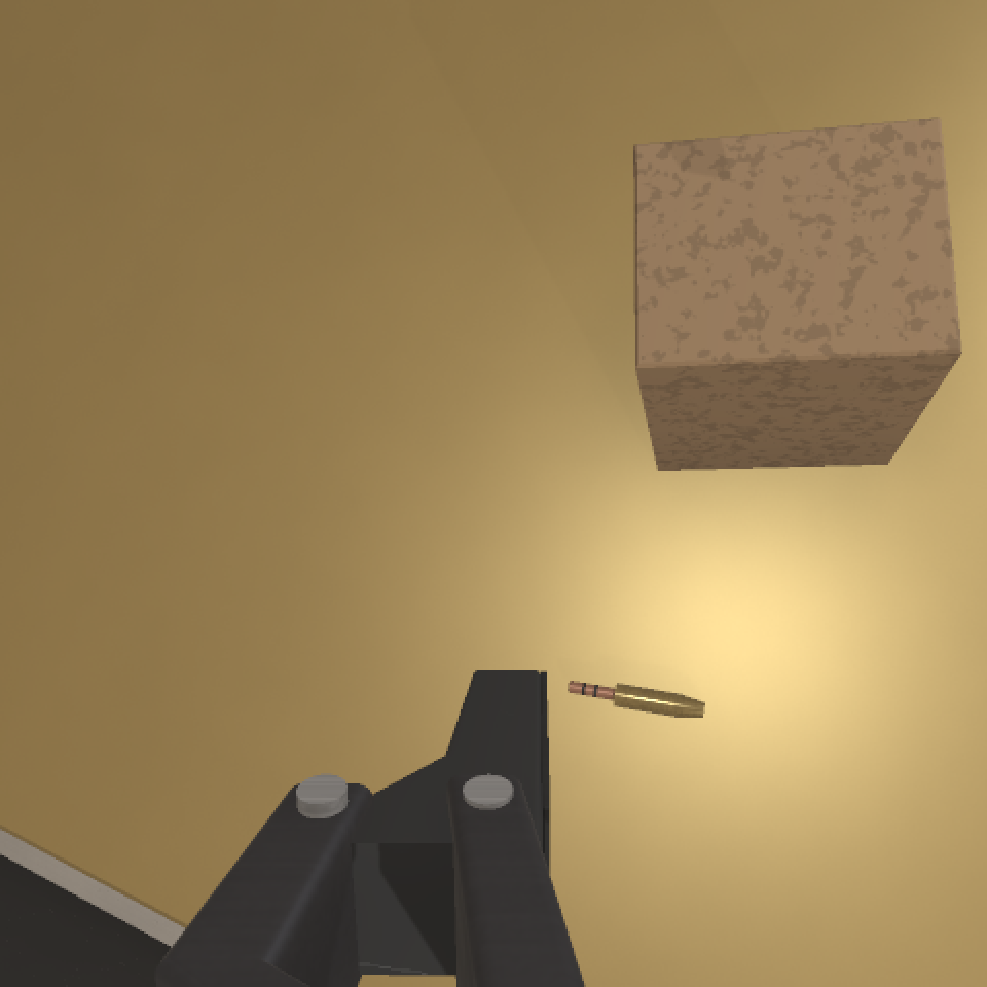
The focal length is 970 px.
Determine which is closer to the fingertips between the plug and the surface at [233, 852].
The plug.
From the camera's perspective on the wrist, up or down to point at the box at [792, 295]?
Up.
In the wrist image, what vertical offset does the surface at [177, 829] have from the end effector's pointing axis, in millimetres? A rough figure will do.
Down: 131 millimetres.
